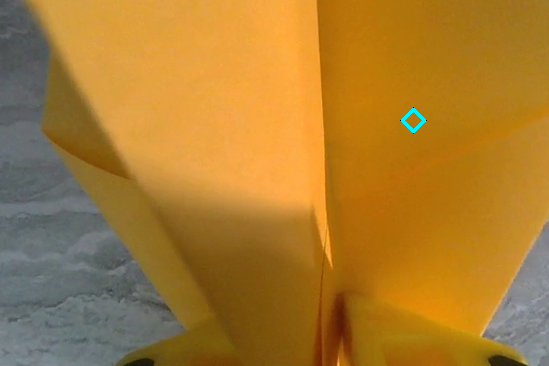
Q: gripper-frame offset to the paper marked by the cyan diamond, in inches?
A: 0.7 in to the right; 1.8 in up; 0.2 in forward
